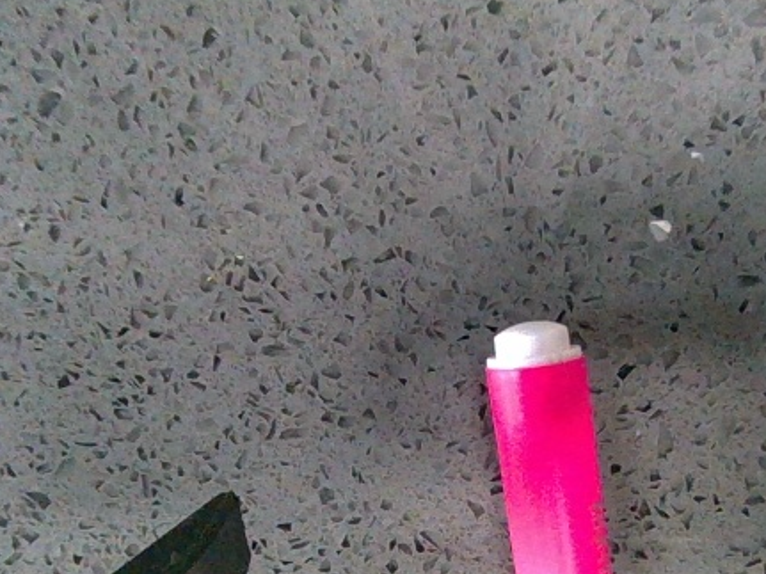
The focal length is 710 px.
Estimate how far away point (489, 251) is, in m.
0.12
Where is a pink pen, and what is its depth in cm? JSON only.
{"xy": [558, 546], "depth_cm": 10.7}
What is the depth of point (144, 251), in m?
0.12
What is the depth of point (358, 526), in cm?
12.2
